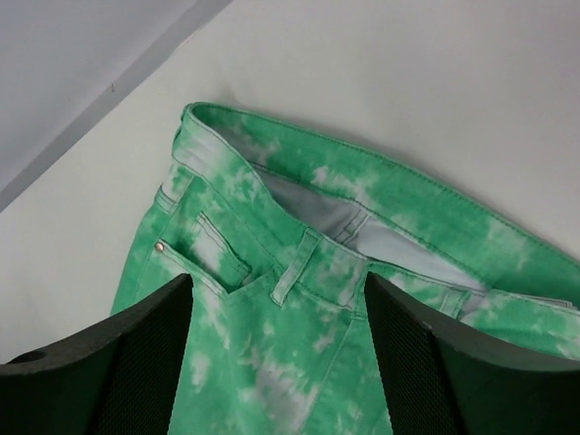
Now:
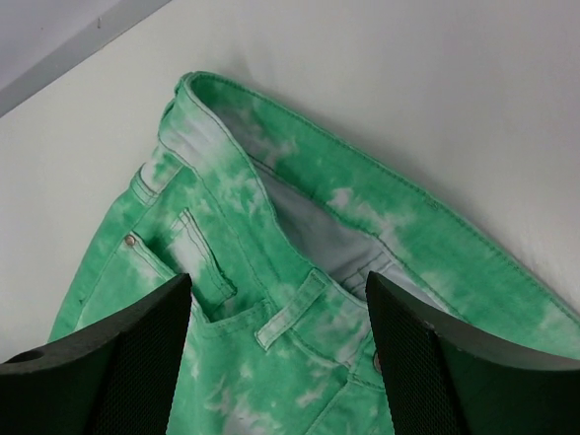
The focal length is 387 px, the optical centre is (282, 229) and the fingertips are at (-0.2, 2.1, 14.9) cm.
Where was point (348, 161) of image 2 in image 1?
[320, 146]
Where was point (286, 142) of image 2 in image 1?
[272, 143]
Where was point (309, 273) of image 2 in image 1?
[304, 232]
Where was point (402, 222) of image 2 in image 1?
[370, 182]
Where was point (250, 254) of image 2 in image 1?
[257, 232]
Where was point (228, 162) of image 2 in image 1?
[229, 164]
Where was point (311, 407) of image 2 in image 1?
[327, 352]
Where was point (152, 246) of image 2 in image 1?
[178, 248]
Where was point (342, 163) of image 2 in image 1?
[316, 148]
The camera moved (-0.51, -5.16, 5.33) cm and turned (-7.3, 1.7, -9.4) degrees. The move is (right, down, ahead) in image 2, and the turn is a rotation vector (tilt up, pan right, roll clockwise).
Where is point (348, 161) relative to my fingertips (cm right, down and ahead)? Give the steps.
Same point in image 1: (320, 146)
Lens distortion: small
Corrected for the turn = (320, 146) rotated by (7.3, -1.7, 9.4) degrees = (327, 100)
Shift in y = 100 - 161 = -61 px
Pixels from centre = 100 - 229 = -129 px
Depth = (focal length · move down - pixels from centre · move ahead) / shift = (387 · (-5.16) - (-129) · 5.33) / (-61) = (-1996.92 - (-687.57)) / (-61) = -1309.35 / (-61) = 21.5 cm
Right of the camera = (x - centre x) · depth / focal length = (348 - 282) · 21.5 / 387 = 3.7 cm
Down from the camera = (y - centre y) · depth / focal length = (161 - 229) · 21.5 / 387 = -3.8 cm
Offset = (right, down, depth) - fingertips = (3.7, -3.8, 21.5) - (-0.2, 2.1, 14.9) = (3.9, -5.9, 6.6) cm
Would the fingertips close on that exact spot? no
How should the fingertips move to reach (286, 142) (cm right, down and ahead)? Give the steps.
Same point in image 1: (272, 143)
Lens distortion: small
Corrected for the turn = (272, 143) rotated by (7.3, -1.7, 9.4) degrees = (279, 88)
Shift in y = 88 - 142 = -54 px
Pixels from centre = 88 - 229 = -141 px
Depth = (focal length · move down - pixels from centre · move ahead) / shift = (387 · (-5.16) - (-141) · 5.33) / (-54) = (-1996.92 - (-751.53)) / (-54) = -1245.39 / (-54) = 23.1 cm
Right of the camera = (x - centre x) · depth / focal length = (286 - 282) · 23.1 / 387 = 0.2 cm
Down from the camera = (y - centre y) · depth / focal length = (142 - 229) · 23.1 / 387 = -5.2 cm
Offset = (right, down, depth) - fingertips = (0.2, -5.2, 23.1) - (-0.2, 2.1, 14.9) = (0.4, -7.3, 8.2) cm
Would the fingertips close on that exact spot? no
